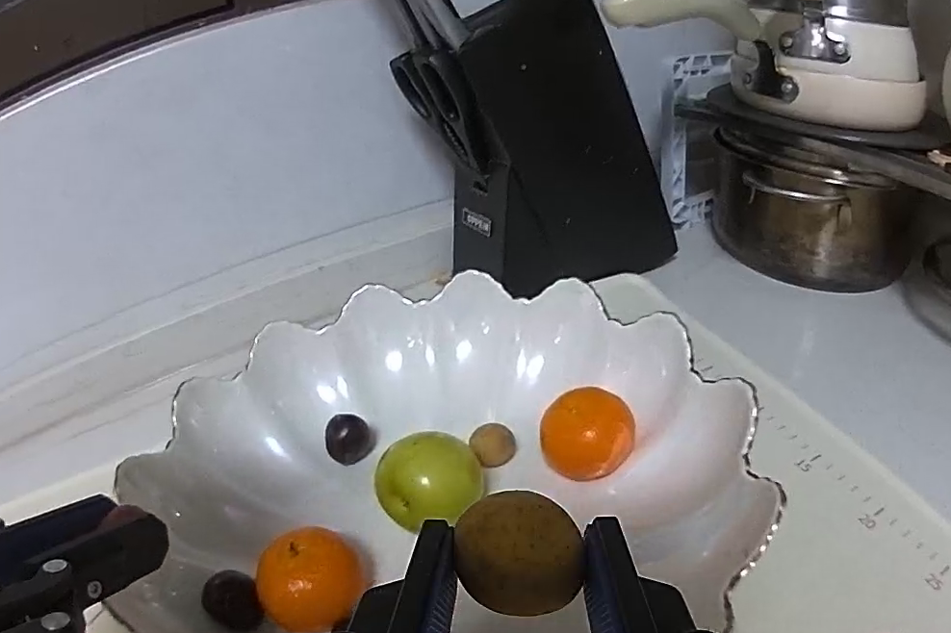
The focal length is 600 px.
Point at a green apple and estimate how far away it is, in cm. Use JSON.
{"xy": [428, 482], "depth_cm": 24.8}
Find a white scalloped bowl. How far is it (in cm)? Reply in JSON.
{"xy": [664, 352], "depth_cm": 28.4}
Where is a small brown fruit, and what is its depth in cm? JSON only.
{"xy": [493, 443], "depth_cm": 29.8}
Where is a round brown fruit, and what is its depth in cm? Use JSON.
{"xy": [522, 564], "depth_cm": 10.6}
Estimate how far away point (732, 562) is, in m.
0.191
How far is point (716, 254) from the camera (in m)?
0.504
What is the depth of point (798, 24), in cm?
35.1
